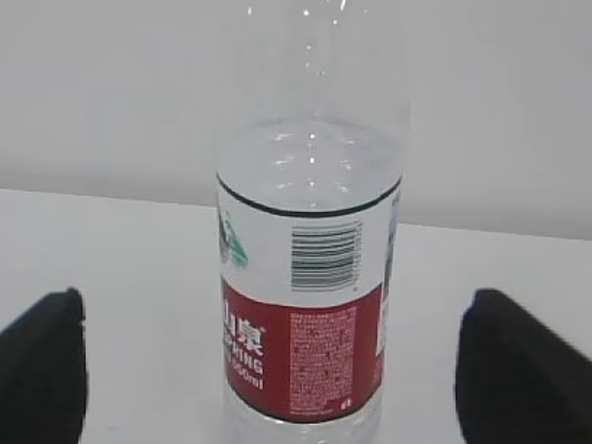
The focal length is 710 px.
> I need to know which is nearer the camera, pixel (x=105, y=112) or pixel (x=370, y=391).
Pixel (x=370, y=391) is nearer the lens.
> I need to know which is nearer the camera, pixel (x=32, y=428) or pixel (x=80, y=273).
Pixel (x=32, y=428) is nearer the lens.
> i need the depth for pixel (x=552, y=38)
Approximately 15.2 in.
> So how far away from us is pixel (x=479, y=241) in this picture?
16.6 in from the camera.
